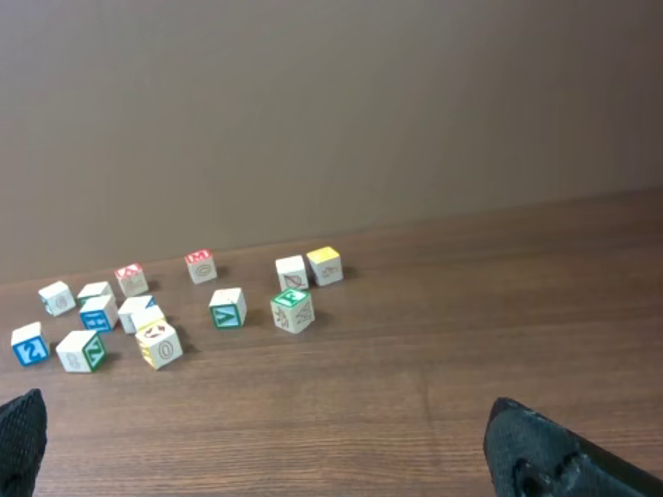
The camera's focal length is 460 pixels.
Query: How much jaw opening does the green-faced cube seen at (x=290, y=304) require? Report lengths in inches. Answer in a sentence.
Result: Edge to edge, the green-faced cube seen at (x=290, y=304) spans 1.5 inches.
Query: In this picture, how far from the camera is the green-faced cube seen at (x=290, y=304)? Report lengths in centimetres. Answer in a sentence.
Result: The green-faced cube seen at (x=290, y=304) lies at roughly 43.3 centimetres from the camera.
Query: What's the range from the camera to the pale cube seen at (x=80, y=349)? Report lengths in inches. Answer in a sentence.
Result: In camera coordinates, the pale cube seen at (x=80, y=349) has a depth of 17.1 inches.
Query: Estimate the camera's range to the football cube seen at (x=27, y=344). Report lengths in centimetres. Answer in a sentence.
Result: The football cube seen at (x=27, y=344) sits 47.5 centimetres from the camera.
